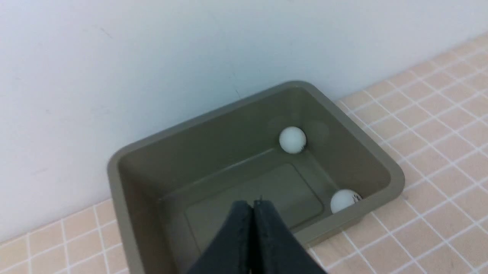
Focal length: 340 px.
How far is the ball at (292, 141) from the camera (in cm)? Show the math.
Physical span ≈ 4.0 cm
Edge pixels: (292, 126), (292, 153)
Span in pixels = 153 - 126 = 27 px
Depth = focal length * physical span / span in pixels = 340 * 4.0 / 27 = 50.4 cm
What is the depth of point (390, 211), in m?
0.441
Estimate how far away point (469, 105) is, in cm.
54.4
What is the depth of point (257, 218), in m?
0.100
